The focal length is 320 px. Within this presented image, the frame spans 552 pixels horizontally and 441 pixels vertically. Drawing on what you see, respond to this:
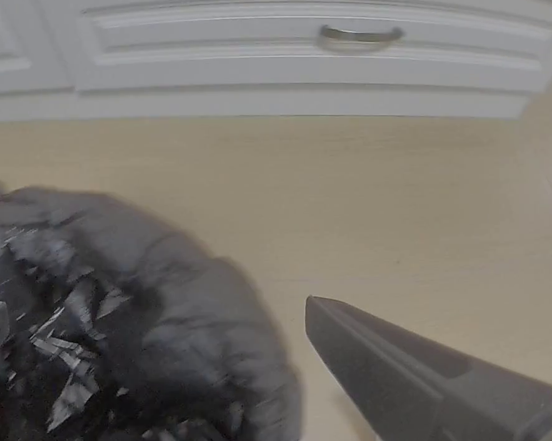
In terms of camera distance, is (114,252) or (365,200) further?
(365,200)

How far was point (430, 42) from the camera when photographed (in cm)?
40.4

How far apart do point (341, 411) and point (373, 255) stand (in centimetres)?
18.6

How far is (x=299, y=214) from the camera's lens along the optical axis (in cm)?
44.8

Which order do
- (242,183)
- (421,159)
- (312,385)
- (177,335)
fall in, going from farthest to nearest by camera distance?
(421,159), (242,183), (312,385), (177,335)

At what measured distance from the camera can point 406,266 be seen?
1.441 feet

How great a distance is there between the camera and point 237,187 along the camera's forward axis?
451 mm

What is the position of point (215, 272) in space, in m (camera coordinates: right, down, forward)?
(-0.027, 0.025, 0.155)

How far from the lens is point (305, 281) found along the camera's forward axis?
1.350 ft

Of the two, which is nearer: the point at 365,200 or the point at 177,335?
the point at 177,335

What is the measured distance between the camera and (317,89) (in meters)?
0.469

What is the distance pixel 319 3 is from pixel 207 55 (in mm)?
154

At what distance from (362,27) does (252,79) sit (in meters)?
0.160

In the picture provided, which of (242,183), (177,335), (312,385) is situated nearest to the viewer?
(177,335)

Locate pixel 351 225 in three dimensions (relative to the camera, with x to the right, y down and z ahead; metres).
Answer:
(0.100, 0.008, 0.453)

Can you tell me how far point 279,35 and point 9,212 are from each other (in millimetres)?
356

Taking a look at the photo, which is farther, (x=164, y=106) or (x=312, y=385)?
(x=164, y=106)

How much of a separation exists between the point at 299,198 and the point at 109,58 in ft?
1.054

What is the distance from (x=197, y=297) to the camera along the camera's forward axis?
0.477 ft

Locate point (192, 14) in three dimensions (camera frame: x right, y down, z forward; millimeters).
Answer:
(-83, -237, 320)

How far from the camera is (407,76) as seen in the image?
1.499 ft

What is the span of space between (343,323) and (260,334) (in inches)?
2.46

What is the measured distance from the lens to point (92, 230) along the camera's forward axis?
0.150 metres
